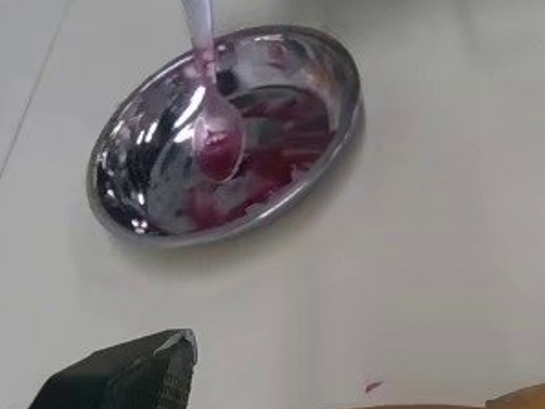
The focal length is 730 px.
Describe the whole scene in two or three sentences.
A shiny metal dish with dark red or pink residue sits on a pale surface, with a spoon resting in it. A black gripper finger shows at the lower left, and a small reddish scrap lies on the surface near the bottom. Part of something brown is visible at the bottom right edge.

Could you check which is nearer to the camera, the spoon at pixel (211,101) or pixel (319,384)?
pixel (319,384)

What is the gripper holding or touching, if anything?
Nothing that can be seen

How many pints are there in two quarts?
Four pints

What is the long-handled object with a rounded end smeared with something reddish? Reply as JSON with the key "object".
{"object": "spoon"}

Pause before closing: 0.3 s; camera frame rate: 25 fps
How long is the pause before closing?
The pause before closing is 0.3 s.

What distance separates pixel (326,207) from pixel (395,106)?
6.2 cm

